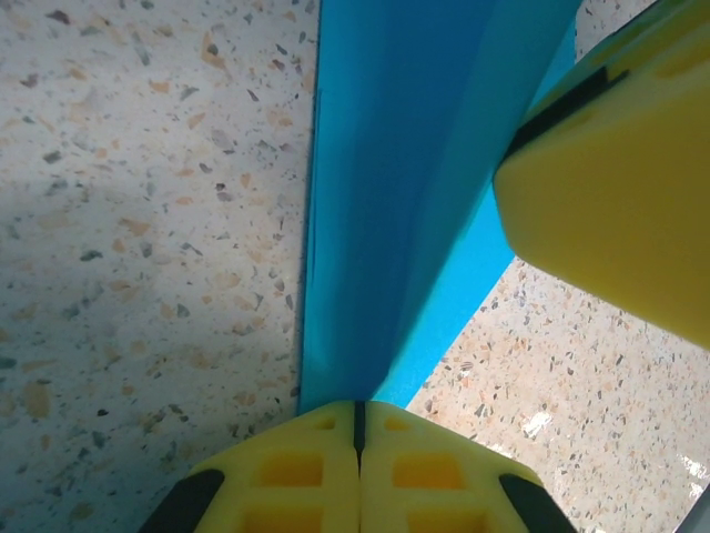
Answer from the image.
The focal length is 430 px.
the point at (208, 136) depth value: 0.079 metres
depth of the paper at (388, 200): 0.098 metres
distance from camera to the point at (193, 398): 0.079 metres
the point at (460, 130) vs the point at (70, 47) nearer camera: the point at (70, 47)
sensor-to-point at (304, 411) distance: 0.090 metres
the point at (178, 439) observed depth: 0.078 metres
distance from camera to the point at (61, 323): 0.068 metres
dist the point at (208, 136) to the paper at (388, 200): 0.040 metres
